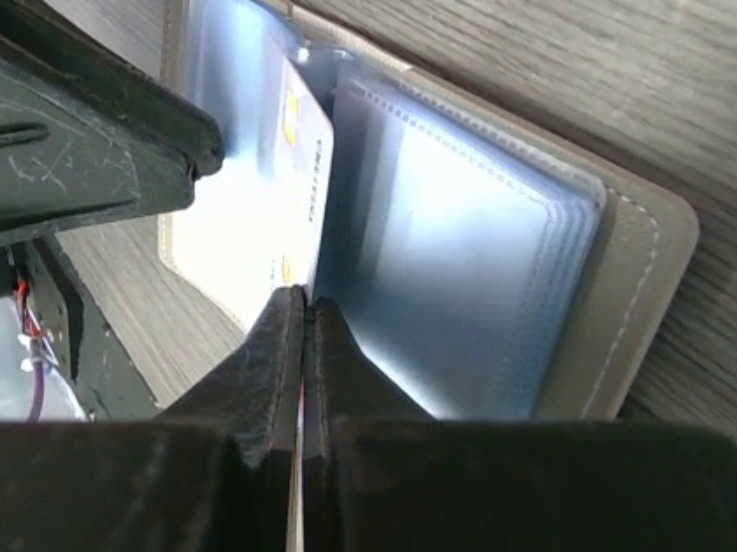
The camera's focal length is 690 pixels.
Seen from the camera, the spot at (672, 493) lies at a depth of 3.5cm.
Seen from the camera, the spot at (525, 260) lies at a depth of 11.7cm.
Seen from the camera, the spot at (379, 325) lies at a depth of 15.0cm.
